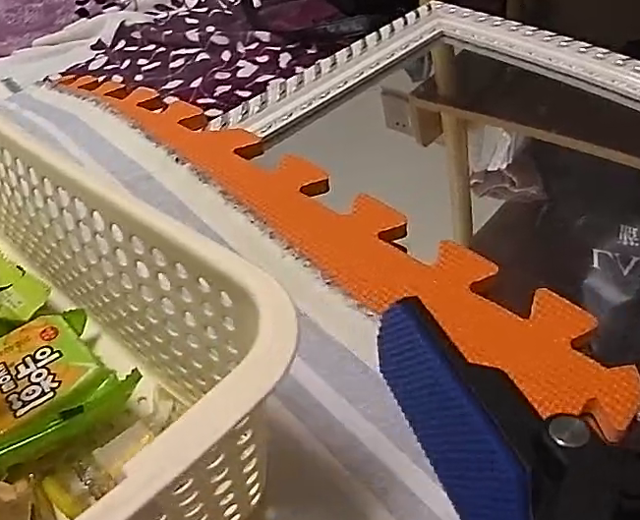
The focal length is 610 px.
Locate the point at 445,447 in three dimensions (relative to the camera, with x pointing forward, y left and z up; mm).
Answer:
(98, -23, -32)

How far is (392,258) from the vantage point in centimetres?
30.6

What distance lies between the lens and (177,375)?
9.22 inches

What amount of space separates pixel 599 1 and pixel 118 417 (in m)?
0.786

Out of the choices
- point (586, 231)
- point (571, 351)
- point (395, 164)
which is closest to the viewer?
point (571, 351)

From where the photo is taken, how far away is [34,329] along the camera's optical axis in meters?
0.244

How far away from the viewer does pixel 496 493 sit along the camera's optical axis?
0.081m

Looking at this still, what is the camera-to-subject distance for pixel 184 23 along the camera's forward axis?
78.1 centimetres

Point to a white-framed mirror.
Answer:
(621, 164)

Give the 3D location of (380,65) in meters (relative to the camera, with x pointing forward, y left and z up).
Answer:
(0.475, -0.054, 0.153)

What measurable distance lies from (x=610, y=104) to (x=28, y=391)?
0.416 meters

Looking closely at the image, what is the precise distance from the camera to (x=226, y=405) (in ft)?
0.434

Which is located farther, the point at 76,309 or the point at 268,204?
the point at 268,204

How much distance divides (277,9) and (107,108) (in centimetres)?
40.8

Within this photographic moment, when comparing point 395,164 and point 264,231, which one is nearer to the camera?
point 264,231

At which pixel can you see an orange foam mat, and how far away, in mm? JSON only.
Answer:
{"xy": [385, 253], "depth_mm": 308}

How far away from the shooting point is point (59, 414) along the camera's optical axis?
205mm

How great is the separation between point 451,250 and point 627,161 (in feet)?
0.514

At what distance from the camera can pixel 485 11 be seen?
0.762 metres
